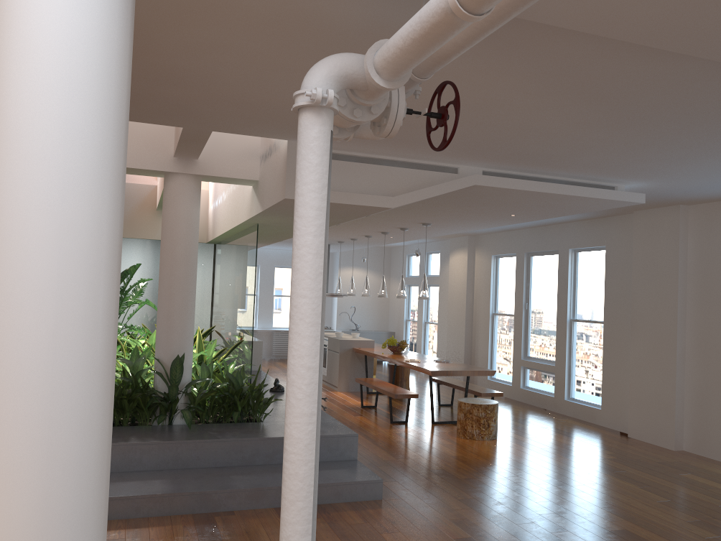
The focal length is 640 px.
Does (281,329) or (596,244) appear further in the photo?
(281,329)

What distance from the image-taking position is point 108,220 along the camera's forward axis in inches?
61.5

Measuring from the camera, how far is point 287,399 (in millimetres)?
1853

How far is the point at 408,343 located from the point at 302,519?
1247 cm

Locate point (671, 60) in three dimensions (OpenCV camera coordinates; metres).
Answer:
(1.44, -0.97, 2.95)

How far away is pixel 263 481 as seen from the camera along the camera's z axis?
15.5 feet

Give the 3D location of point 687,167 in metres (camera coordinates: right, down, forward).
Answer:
(2.66, -0.83, 5.18)

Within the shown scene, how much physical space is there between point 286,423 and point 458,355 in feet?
32.9

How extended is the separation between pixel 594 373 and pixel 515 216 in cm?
272

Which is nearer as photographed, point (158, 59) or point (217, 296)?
point (158, 59)

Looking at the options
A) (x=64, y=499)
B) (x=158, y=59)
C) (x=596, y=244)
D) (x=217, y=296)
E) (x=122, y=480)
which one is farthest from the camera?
(x=217, y=296)

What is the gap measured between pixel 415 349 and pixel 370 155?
9.16 meters

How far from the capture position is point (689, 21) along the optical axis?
2352mm

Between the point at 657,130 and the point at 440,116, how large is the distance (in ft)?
7.81

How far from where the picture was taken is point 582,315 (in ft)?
29.1

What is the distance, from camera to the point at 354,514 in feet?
14.9

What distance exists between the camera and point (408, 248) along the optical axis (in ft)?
46.8

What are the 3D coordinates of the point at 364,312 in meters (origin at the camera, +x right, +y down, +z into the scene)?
(0.09, 0.98, 14.96)

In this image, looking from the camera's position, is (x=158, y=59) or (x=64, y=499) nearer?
(x=64, y=499)

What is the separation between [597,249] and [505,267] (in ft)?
7.41

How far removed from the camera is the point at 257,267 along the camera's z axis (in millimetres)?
14799

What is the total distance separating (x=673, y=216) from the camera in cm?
713

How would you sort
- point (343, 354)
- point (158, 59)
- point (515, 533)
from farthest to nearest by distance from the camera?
point (343, 354) > point (515, 533) > point (158, 59)
